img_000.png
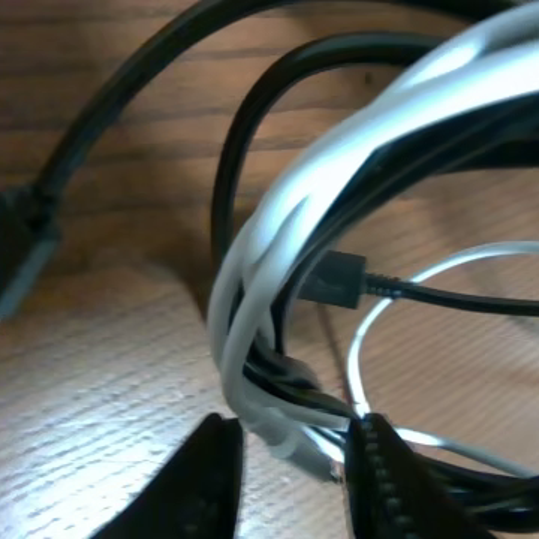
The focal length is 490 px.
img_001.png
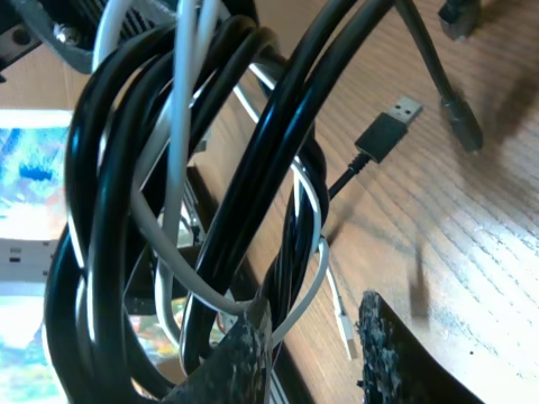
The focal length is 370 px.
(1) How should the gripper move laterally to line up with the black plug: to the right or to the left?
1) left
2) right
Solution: 2) right
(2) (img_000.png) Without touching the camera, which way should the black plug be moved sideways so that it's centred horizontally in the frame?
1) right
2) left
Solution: 1) right
